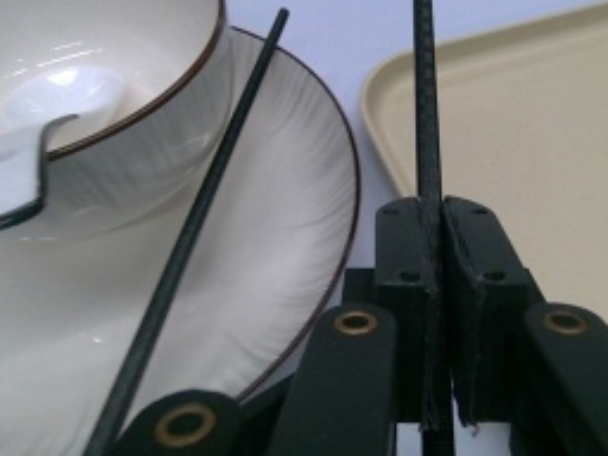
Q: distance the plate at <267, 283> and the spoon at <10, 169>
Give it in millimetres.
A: 87 mm
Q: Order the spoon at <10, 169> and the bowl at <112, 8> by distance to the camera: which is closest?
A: the spoon
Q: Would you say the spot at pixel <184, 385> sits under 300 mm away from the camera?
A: yep
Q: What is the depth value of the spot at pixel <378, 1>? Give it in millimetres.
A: 269 mm
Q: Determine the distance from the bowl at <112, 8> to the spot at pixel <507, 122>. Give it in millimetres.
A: 163 mm
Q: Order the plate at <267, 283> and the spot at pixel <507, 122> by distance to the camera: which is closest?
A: the plate at <267, 283>
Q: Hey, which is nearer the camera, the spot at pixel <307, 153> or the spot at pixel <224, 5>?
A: the spot at pixel <224, 5>
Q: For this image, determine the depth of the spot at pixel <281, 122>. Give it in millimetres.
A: 211 mm
